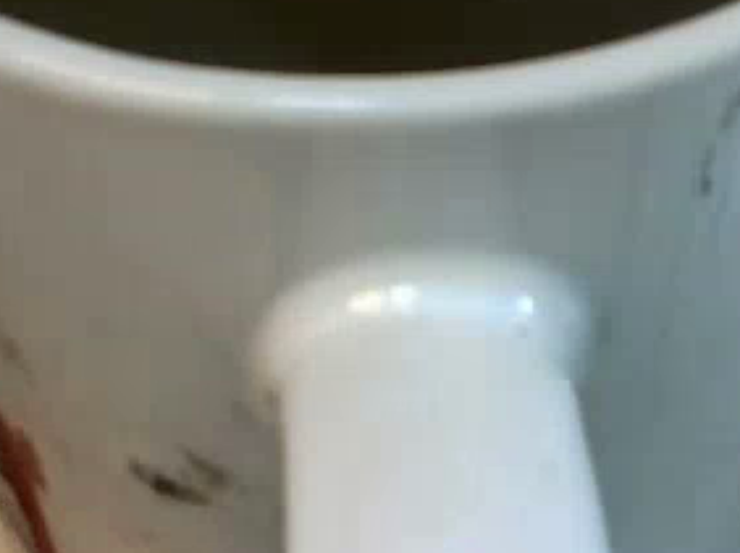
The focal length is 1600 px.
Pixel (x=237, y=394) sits 0.105 m from the camera.
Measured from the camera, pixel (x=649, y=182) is 0.098 m away.
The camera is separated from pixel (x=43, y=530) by 0.134 m.
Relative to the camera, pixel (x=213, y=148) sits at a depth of 0.091 m.
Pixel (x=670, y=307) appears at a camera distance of 0.109 m.
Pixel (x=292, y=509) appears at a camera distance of 0.090 m.
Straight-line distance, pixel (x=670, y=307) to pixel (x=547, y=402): 0.019 m.
